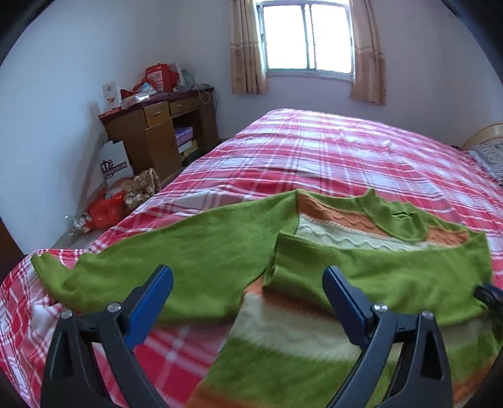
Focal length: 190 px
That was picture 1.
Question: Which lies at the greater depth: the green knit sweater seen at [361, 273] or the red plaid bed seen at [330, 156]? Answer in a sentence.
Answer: That's the red plaid bed.

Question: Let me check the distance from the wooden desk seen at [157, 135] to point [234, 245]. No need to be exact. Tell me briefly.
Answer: About 141 centimetres.

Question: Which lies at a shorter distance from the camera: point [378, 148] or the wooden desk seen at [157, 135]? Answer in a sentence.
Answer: The closer one is point [378, 148].

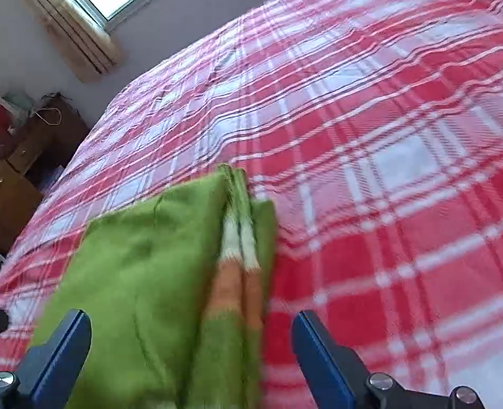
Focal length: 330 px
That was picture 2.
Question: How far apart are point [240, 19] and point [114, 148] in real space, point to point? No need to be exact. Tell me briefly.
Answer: 69 centimetres or so.

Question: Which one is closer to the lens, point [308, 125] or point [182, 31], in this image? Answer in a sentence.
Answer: I'd say point [308, 125].

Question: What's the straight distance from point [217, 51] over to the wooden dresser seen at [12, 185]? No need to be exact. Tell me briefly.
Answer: Looks like 140 centimetres.

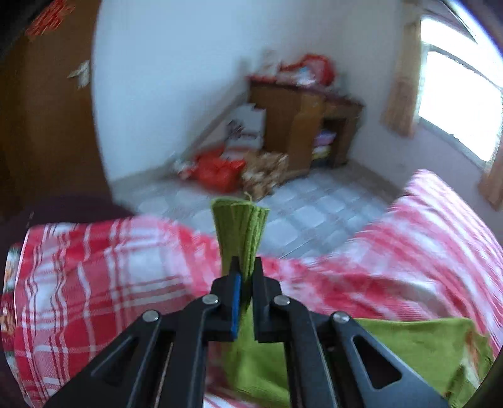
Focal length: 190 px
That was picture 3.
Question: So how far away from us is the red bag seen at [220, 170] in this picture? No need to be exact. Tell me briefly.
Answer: Maybe 127 centimetres.

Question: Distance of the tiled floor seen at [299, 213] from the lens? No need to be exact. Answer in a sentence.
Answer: I'd say 120 centimetres.

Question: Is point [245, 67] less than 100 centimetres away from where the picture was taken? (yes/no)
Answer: No.

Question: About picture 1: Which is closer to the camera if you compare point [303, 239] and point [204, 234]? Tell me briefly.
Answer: Looks like point [303, 239].

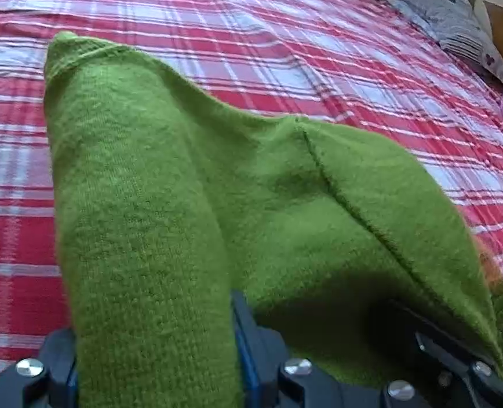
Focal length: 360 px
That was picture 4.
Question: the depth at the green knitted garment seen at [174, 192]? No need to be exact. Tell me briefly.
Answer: Approximately 11 centimetres.

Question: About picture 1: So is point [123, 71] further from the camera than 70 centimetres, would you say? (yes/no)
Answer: Yes.

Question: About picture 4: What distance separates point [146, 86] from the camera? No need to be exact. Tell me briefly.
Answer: Around 14 centimetres.

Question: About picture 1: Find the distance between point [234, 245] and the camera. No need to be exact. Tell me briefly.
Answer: 20 centimetres or so.

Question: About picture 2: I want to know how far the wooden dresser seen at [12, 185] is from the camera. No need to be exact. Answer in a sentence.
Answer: It's about 141 centimetres away.

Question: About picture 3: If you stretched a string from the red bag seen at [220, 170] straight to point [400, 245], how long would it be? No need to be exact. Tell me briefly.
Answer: Around 117 centimetres.

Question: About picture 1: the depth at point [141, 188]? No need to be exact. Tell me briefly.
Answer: Somewhere near 124 centimetres.

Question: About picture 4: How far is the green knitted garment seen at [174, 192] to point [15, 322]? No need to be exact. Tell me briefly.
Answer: Around 11 centimetres, point to point.

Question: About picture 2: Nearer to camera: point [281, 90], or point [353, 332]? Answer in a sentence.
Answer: I'd say point [353, 332].

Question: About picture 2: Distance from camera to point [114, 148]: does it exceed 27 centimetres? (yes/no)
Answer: Yes.

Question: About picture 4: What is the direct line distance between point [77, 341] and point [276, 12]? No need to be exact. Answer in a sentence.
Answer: I get 71 centimetres.

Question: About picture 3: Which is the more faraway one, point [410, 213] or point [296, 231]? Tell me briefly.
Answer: Looks like point [296, 231].

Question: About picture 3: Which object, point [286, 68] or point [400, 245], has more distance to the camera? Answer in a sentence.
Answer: I'd go with point [286, 68].

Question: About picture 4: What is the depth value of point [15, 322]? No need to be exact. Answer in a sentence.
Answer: I'd estimate 14 centimetres.

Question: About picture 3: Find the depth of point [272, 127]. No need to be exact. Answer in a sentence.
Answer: The depth is 132 centimetres.

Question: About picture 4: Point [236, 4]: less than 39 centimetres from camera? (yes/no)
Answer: No.

